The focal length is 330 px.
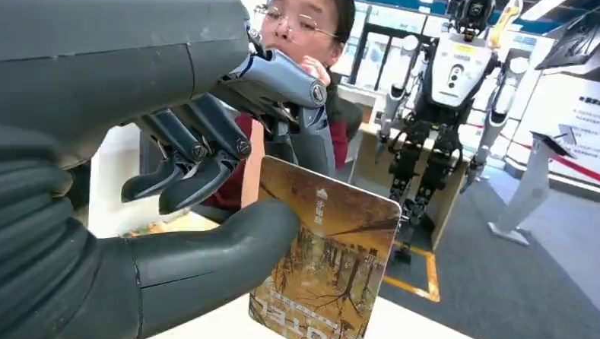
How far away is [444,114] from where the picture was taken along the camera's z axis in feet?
6.22

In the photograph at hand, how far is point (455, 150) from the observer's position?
1.95 m

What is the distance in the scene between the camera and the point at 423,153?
2006mm

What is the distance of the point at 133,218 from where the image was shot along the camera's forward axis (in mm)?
565

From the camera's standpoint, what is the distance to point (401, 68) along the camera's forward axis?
5.958 ft

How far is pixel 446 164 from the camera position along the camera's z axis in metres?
1.91
